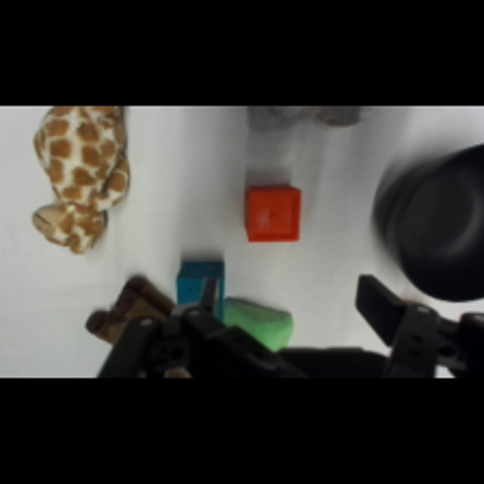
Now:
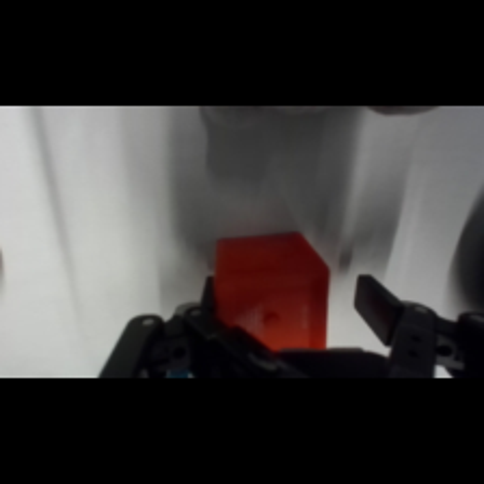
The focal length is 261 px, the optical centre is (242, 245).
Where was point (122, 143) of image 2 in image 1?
[207, 129]
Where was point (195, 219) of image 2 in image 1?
[238, 171]
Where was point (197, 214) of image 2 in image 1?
[239, 169]
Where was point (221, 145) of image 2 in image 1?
[256, 134]
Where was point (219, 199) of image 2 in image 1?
[251, 162]
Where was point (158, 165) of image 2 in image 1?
[223, 141]
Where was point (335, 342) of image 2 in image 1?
[307, 253]
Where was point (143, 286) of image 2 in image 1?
[204, 208]
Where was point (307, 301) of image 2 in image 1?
[293, 203]
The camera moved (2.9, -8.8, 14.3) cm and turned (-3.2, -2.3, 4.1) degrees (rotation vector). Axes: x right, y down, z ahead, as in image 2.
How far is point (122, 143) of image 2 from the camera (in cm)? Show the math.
Same point in image 1: (207, 129)
Lens distortion: small
Without the rotation = (207, 129) rotated by (3.2, 2.3, -4.1) degrees = (208, 114)
Parallax in x = 208 − 122 = 86 px
Pixels from centre = 208 − 242 = -34 px
Depth = (focal length × move right − pixels from centre × move ahead) ÷ parallax = (261 × 2.9 − (-34) × 14.3) ÷ 86 = (756.9 − (-486.2)) ÷ 86 = 1243.1 ÷ 86 = 14.5 cm
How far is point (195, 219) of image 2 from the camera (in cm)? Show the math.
Same point in image 1: (238, 171)
Lens distortion: small
Without the rotation = (238, 171) rotated by (3.2, 2.3, -4.1) degrees = (243, 155)
Parallax in y = 155 − 219 = -64 px
Pixels from centre = 155 − 245 = -90 px
Depth = (focal length × move down − pixels from centre × move ahead) ÷ parallax = (261 × (-8.8) − (-90) × 14.3) ÷ (-64) = (-2296.8 − (-1287)) ÷ (-64) = -1009.8 ÷ (-64) = 15.8 cm
